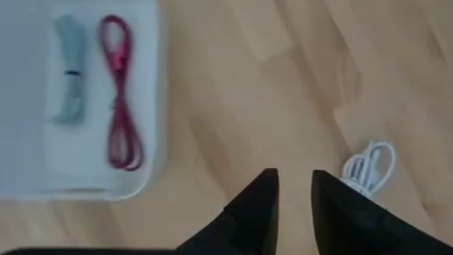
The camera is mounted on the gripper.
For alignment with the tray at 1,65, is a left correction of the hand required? Yep.
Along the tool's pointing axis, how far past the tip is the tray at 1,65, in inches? 7.0 inches.
